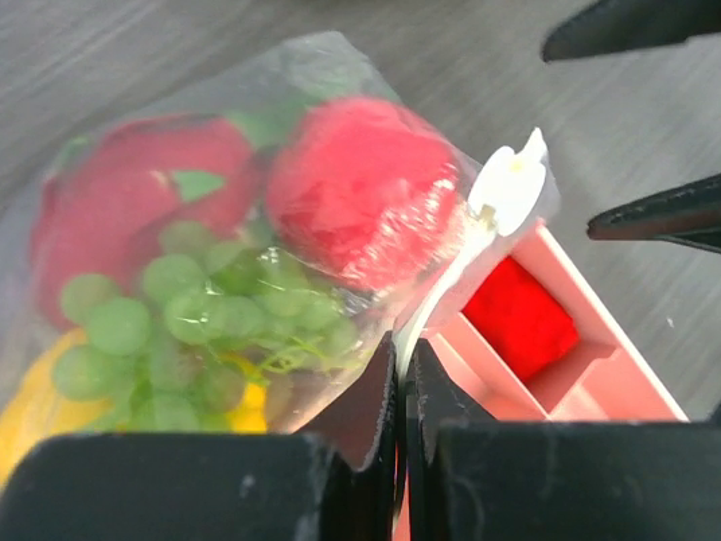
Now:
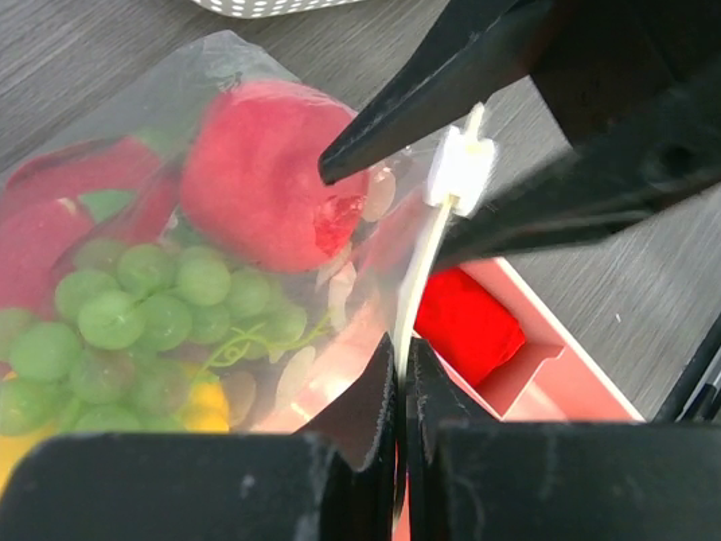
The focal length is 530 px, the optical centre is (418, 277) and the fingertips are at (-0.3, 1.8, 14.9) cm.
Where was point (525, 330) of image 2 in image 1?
[578, 328]
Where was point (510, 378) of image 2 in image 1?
[560, 377]
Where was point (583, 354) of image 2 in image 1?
[636, 355]
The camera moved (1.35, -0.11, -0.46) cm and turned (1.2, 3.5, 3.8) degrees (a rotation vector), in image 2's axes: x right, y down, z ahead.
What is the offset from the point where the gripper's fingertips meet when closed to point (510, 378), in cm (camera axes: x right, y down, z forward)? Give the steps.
Same point in image 1: (560, 377)
Lens distortion: small
With the camera's turn undone = (560, 377) rotated by (-1.2, -3.5, -3.8) degrees = (533, 378)
Shift in x = 533 − 510 = 23 px
Pixels from centre = 533 − 418 = 115 px
Depth = (focal length × move right − pixels from centre × move ahead) ÷ shift = (530 × 1.35 − 115 × (-0.46)) ÷ 23 = (715.5 − (-52.9)) ÷ 23 = 768.4 ÷ 23 = 33.4 cm
Right of the camera = (x − centre x) × depth ÷ focal length = (510 − 418) × 33.4 ÷ 530 = 5.8 cm
Down from the camera = (y − centre y) × depth ÷ focal length = (378 − 277) × 33.4 ÷ 530 = 6.4 cm
Offset = (right, down, depth) − fingertips = (5.8, 6.4, 33.4) − (-0.3, 1.8, 14.9) = (6.1, 4.6, 18.5) cm
Would closing now pinch that exact spot? no
